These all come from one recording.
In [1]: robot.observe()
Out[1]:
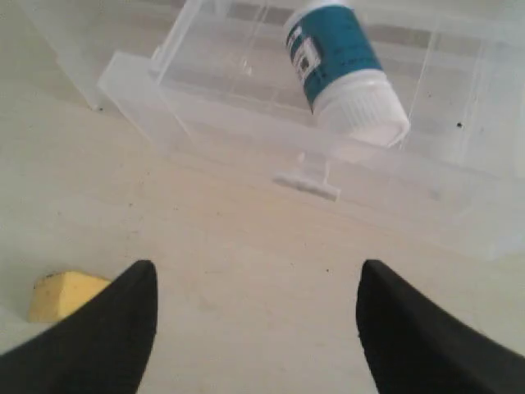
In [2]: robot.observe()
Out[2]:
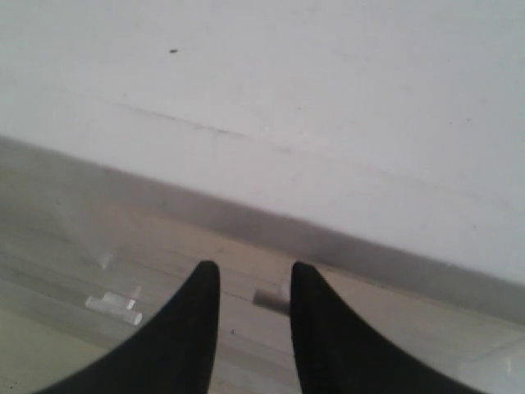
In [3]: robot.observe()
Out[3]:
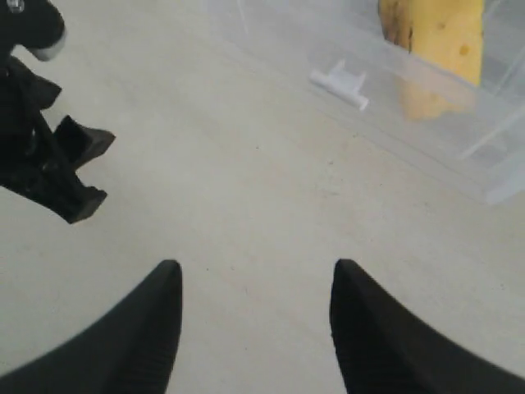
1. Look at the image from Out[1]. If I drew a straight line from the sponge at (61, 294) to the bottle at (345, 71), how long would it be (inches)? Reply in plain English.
Taking depth into account, the sponge at (61, 294) and the bottle at (345, 71) are 10.1 inches apart.
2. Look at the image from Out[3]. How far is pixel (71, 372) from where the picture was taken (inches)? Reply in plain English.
The camera is separated from pixel (71, 372) by 2.5 inches.
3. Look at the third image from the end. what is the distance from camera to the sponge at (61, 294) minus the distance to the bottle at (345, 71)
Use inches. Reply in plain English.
Depth-wise, the sponge at (61, 294) exceeds the bottle at (345, 71) by 2.2 inches.
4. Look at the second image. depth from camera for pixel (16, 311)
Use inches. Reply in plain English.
Pixel (16, 311) lies at roughly 12.7 inches from the camera.
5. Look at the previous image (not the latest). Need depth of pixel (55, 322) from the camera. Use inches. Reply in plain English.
The estimated depth of pixel (55, 322) from the camera is 12.5 inches.
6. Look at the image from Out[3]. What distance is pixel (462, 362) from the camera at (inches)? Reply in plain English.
The distance from the camera to pixel (462, 362) comes out to 2.7 inches.
